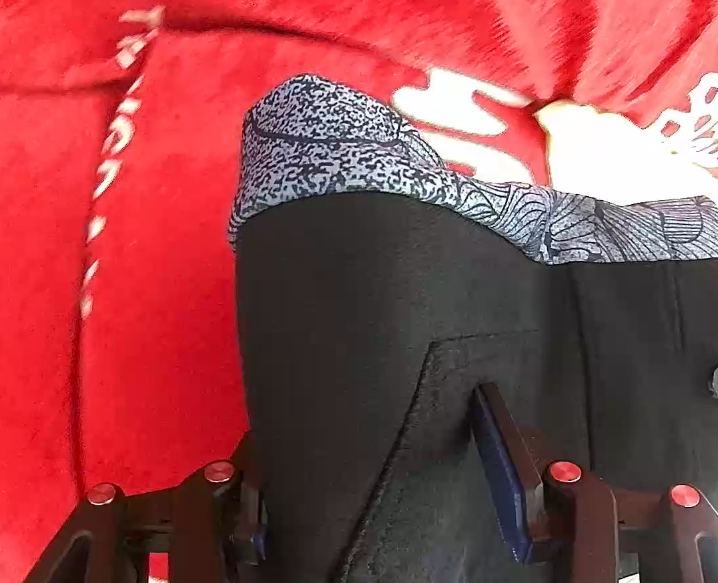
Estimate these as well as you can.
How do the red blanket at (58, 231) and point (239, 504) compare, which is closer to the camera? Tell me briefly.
Point (239, 504) is closer to the camera.
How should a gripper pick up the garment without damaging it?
Pinch the fabric gently, without yanking
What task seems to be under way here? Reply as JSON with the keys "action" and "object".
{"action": "grasping or folding", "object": "black garment"}
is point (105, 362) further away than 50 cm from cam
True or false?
False
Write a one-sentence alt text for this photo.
A two-jawed gripper reaches over a black garment with a patterned grey lining, lying on a red cloth with white lettering.
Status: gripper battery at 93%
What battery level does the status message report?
93%
